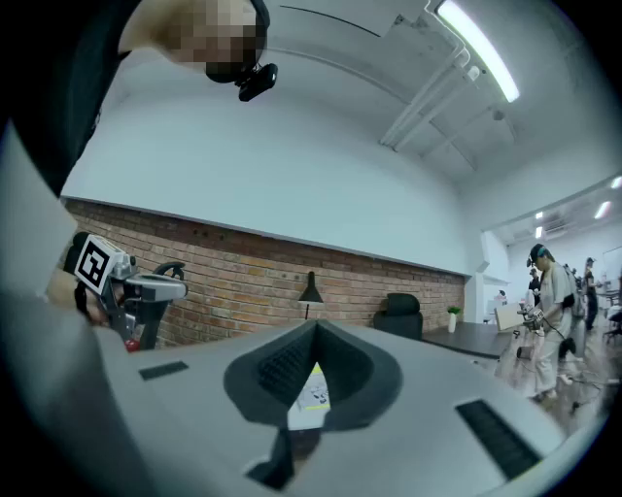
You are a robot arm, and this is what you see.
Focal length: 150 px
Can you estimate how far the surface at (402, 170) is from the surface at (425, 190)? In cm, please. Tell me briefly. Close to 40 centimetres.
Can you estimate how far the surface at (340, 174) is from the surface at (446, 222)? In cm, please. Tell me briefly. Close to 159 centimetres.
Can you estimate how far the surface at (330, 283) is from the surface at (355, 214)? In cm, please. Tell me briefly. Close to 55 centimetres.
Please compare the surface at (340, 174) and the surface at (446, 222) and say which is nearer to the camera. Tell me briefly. The surface at (340, 174) is in front.
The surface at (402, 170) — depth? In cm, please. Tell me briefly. Around 142 centimetres.
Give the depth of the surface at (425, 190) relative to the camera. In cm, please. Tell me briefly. That's 149 centimetres.
